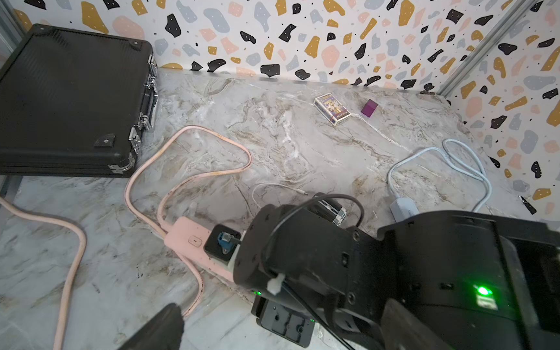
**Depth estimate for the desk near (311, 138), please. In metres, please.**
~0.528m.

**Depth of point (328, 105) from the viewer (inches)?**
~22.8in.

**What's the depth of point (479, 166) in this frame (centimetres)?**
~62.4cm.

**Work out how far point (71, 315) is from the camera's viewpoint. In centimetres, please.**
~26.7cm.

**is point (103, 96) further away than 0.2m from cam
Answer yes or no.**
Yes.

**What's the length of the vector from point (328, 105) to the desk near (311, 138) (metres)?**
~0.114m.

